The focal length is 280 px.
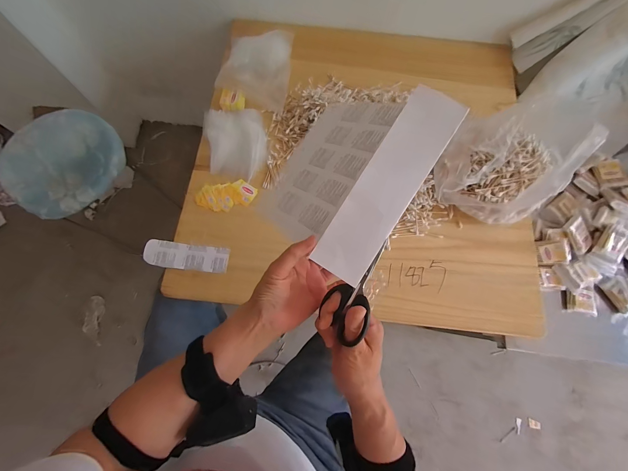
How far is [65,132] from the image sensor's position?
75.1 cm

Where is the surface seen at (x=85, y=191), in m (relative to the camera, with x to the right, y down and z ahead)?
(-0.569, -0.111, 0.698)

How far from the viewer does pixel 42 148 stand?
29.32 inches

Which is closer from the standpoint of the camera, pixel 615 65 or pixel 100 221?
pixel 615 65

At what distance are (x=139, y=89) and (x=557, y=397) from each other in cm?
187.7

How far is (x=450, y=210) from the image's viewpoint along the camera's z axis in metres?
0.616

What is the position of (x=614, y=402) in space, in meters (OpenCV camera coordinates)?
(0.984, 0.548, 0.919)

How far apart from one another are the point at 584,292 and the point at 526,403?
0.566 meters

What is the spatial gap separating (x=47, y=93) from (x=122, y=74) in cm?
46.0

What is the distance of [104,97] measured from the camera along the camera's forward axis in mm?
1009

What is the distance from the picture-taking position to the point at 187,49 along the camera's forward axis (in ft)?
3.772

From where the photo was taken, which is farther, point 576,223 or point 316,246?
point 576,223

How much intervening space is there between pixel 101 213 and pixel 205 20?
2.878ft

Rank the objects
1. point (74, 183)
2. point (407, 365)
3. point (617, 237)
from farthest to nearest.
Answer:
point (407, 365) → point (74, 183) → point (617, 237)

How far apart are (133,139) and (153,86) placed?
0.228 m

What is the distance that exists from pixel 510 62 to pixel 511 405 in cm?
104.9

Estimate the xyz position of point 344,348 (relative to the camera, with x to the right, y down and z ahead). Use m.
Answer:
(0.031, 0.117, 0.292)

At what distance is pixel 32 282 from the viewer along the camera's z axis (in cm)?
103.1

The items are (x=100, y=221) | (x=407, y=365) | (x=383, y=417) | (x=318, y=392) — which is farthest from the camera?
(x=100, y=221)

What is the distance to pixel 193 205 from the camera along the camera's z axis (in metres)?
0.608

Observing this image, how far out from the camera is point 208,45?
3.877 feet

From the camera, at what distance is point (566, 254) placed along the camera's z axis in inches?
23.94

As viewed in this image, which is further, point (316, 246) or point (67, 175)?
point (67, 175)
